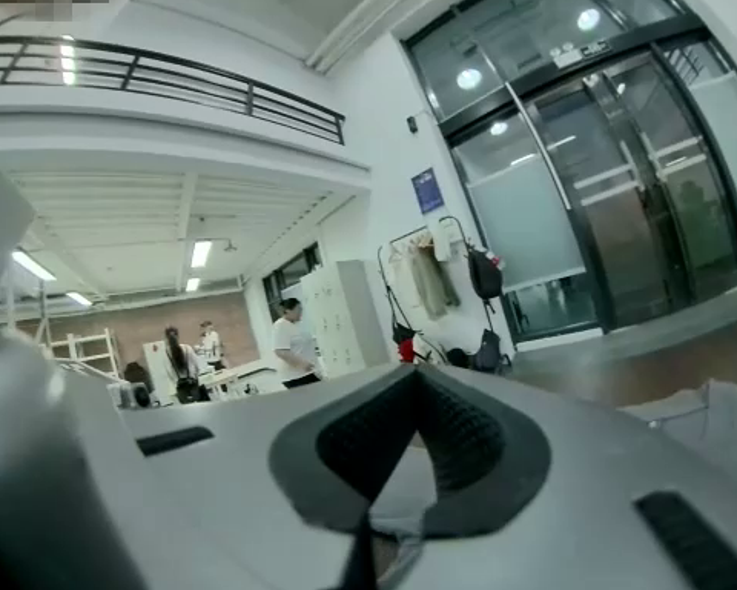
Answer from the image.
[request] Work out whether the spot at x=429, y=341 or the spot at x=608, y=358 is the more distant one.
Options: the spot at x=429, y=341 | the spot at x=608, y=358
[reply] the spot at x=429, y=341
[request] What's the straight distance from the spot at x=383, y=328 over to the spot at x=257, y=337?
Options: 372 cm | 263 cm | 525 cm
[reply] 525 cm
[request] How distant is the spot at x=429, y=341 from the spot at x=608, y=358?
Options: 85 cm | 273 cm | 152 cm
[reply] 152 cm
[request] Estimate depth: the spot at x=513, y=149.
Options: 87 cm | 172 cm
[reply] 172 cm
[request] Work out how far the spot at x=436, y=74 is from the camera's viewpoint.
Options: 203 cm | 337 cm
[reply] 203 cm
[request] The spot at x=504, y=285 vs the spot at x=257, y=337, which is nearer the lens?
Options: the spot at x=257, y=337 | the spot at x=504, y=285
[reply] the spot at x=504, y=285
